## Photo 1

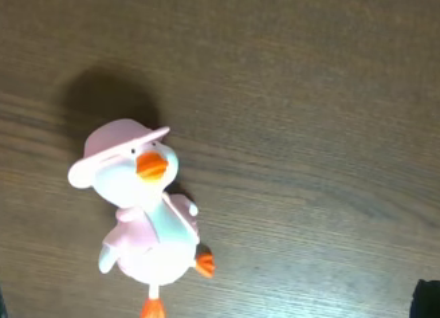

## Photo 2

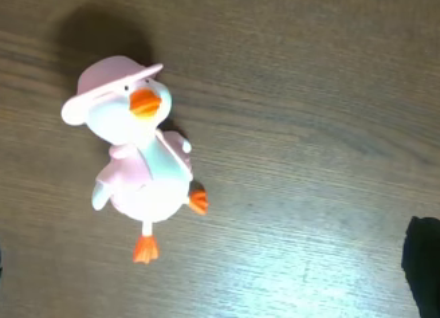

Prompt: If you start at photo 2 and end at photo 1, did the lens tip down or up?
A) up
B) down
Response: A) up

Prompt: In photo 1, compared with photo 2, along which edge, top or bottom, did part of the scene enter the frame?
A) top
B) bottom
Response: A) top

